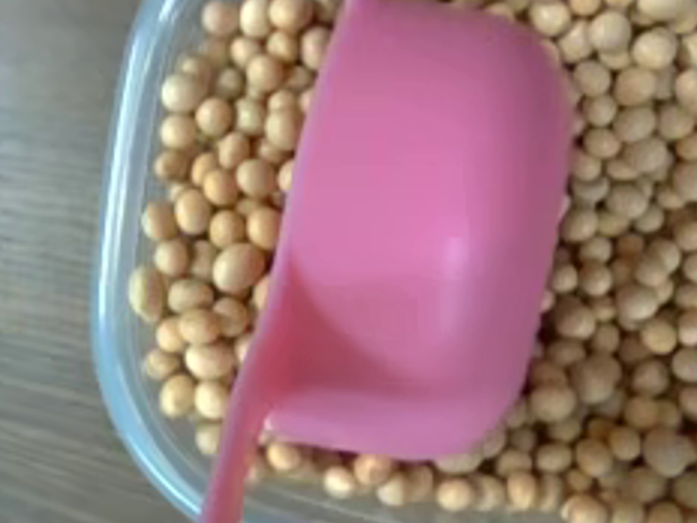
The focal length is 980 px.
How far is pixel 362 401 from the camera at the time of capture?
137 millimetres

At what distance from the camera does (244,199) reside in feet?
0.533

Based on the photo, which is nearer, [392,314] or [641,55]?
[392,314]

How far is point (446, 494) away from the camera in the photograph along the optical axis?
0.538ft

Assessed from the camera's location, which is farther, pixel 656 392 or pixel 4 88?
pixel 4 88

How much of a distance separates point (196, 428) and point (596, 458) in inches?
2.69

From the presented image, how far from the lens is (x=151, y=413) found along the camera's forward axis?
0.519 feet

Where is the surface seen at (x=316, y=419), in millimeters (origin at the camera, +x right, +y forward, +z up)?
(-5, 138, -22)

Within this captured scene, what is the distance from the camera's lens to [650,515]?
0.171m

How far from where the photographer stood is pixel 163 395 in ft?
0.522

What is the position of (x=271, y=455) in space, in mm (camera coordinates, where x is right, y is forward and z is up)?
(-13, 159, -32)

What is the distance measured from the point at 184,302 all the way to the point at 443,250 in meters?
0.048

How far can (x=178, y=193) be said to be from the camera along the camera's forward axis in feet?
0.529

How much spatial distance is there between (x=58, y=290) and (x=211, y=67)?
0.327 ft

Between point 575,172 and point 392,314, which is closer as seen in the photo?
point 392,314

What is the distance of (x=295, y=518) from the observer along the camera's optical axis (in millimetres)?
158

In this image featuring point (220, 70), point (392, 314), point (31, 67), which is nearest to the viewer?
point (392, 314)

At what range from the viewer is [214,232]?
0.161 m

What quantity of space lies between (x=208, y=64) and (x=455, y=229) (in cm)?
5.6

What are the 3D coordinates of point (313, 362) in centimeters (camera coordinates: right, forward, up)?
(-0.5, 13.4, -1.4)

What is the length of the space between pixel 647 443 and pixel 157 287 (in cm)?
8.8

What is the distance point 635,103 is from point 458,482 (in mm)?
73

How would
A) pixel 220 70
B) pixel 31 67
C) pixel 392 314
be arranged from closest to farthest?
1. pixel 392 314
2. pixel 220 70
3. pixel 31 67
